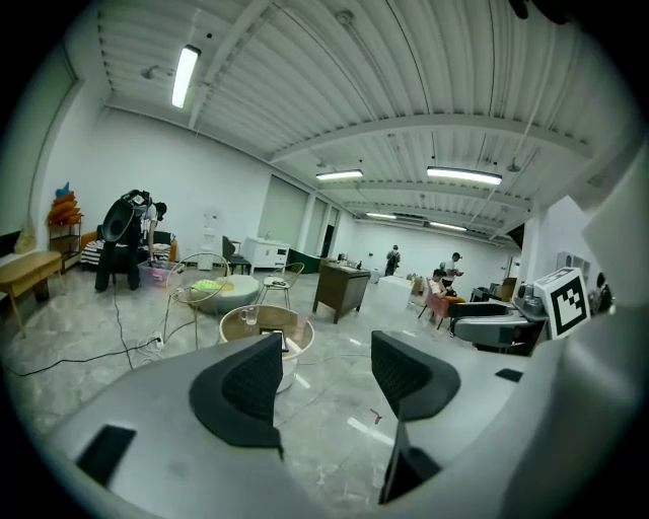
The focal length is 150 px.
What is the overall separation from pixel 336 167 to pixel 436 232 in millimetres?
3777

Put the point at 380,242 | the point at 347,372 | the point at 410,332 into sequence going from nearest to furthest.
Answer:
the point at 347,372, the point at 410,332, the point at 380,242

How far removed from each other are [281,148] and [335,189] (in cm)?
193.3

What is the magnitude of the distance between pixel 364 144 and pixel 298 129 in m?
1.152

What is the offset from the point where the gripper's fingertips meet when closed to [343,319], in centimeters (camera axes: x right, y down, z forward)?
(22.7, 82.2, 204.6)

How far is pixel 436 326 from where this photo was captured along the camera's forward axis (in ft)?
7.873

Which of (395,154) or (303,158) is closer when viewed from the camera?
(395,154)

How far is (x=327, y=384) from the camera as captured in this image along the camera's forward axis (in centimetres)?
97.2

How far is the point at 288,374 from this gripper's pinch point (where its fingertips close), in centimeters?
99.0

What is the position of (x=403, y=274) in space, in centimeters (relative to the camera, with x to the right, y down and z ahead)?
(260.7, 47.8, 494.7)

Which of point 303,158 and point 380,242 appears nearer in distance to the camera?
point 303,158

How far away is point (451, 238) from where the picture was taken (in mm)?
4182

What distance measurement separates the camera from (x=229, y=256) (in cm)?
224.3

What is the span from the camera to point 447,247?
4246 millimetres

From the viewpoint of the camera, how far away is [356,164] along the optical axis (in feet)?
9.695

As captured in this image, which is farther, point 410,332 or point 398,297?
point 398,297

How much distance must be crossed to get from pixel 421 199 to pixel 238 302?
4733 millimetres

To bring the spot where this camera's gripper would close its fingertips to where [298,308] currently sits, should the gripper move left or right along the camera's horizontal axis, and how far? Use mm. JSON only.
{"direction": "left", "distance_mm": 433}

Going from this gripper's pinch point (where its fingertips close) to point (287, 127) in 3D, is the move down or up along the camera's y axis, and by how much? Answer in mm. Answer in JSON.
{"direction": "up", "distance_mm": 2326}

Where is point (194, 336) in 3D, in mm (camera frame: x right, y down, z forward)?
(-1175, 671, 1018)

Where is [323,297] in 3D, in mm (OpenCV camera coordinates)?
(-46, 528, 2129)

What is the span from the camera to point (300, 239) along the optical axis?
491.8cm

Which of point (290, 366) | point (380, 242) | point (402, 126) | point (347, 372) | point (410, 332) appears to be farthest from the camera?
point (380, 242)

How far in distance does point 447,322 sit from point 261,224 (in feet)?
16.475

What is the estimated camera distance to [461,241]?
13.154 feet

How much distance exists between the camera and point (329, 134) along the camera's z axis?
6.739 feet

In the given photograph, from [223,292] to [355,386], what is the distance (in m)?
1.543
